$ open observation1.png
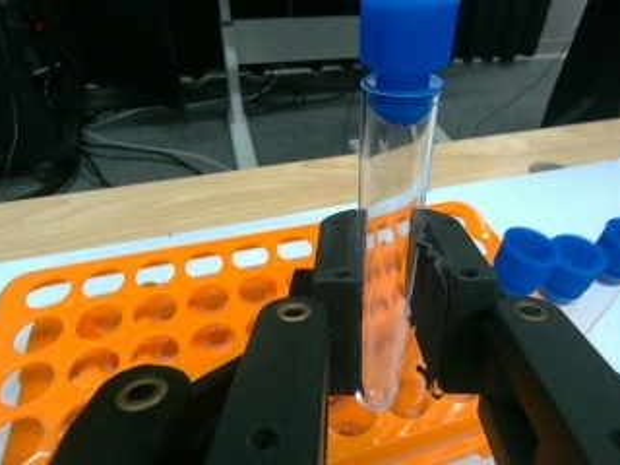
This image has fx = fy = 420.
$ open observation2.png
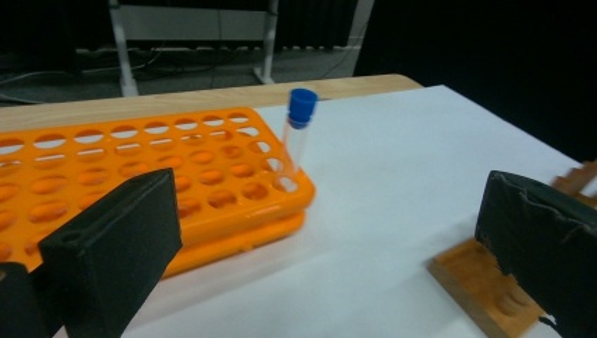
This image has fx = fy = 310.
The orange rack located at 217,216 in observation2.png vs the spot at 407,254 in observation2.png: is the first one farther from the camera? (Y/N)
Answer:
N.
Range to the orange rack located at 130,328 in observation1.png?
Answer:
18.4 cm.
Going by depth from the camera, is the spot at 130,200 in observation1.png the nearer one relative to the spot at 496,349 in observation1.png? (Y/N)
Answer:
N.
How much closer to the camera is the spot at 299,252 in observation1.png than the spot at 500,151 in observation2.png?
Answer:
19.2 cm.
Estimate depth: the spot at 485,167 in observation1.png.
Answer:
40.1 cm.
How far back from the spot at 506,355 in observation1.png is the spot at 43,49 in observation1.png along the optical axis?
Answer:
148.8 cm.
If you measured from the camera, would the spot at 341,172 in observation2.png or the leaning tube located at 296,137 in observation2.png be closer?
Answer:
The leaning tube located at 296,137 in observation2.png.
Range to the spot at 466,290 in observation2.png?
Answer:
21.3 cm.
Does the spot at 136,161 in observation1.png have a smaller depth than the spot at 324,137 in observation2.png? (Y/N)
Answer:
N.
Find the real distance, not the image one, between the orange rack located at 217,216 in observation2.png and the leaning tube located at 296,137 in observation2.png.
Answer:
6.7 cm.
